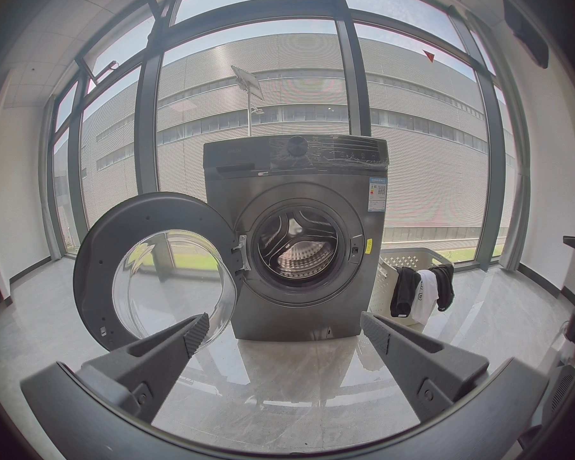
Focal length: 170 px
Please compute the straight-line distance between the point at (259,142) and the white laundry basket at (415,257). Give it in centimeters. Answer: 101.2
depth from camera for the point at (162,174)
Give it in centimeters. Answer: 105.7
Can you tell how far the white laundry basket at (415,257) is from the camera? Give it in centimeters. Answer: 83.1
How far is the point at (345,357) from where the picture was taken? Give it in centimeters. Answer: 58.8
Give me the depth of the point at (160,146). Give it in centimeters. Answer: 99.4
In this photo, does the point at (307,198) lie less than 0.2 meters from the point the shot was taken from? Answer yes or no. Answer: No
